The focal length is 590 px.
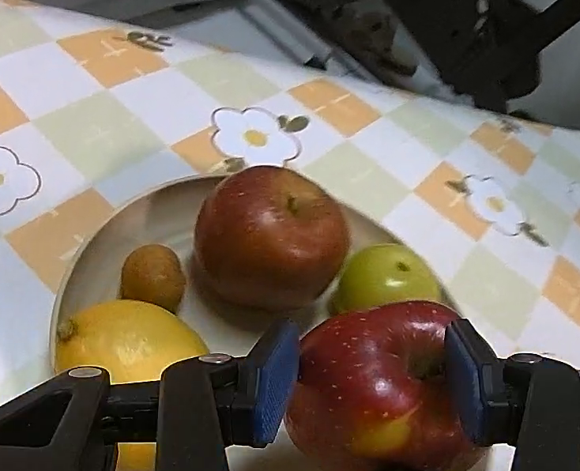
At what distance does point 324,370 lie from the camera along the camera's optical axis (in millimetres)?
155

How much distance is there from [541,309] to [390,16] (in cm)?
107.6

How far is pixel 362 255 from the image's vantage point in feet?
0.892

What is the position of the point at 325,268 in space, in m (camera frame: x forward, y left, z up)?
(0.247, -0.015, -0.014)

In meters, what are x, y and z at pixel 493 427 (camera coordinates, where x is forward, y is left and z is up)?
(0.100, -0.036, -0.036)

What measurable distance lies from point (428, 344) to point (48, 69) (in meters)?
0.274

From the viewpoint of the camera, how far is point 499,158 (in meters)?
0.449

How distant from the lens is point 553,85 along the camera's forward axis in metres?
1.323

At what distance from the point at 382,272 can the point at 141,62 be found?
0.207 m

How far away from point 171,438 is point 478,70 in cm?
120.8

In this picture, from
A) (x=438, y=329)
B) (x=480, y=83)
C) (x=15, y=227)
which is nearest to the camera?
(x=438, y=329)

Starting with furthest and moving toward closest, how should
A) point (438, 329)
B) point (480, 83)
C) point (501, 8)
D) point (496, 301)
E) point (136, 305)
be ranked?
point (480, 83), point (501, 8), point (496, 301), point (136, 305), point (438, 329)

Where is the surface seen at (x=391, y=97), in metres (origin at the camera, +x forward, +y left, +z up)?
(0.453, -0.079, 0.109)

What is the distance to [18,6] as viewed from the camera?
35.0cm

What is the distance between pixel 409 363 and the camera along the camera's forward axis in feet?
0.491

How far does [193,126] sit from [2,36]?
0.137 m

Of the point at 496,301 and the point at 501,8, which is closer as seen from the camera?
the point at 496,301

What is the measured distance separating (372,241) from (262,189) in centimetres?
8.5

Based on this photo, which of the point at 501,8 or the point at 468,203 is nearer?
the point at 468,203

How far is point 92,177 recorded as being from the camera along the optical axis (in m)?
0.286

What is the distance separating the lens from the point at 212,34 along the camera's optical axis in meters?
1.234

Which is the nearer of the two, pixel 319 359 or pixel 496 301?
pixel 319 359

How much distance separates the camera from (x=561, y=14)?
3.230ft
